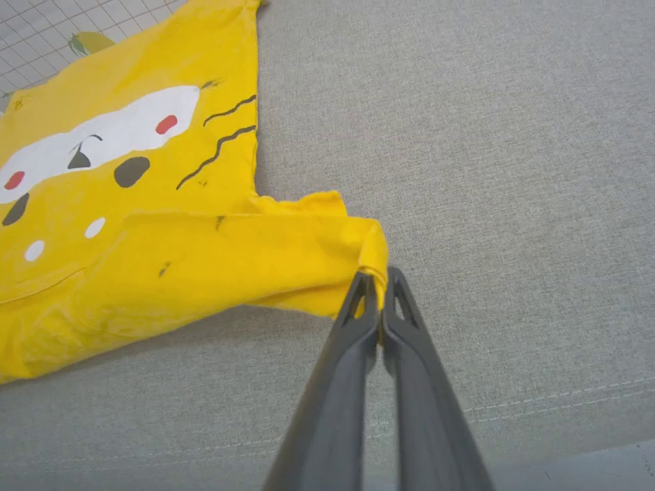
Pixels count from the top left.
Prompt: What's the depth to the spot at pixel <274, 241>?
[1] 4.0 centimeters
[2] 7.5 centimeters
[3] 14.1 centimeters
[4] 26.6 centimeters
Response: [3] 14.1 centimeters

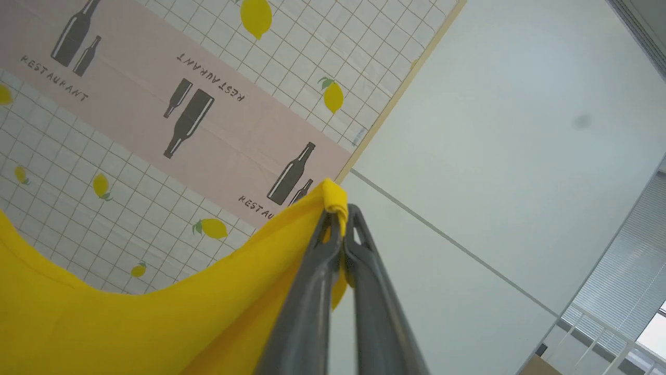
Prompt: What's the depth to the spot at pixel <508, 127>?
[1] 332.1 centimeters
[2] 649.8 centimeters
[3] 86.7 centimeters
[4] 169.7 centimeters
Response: [3] 86.7 centimeters

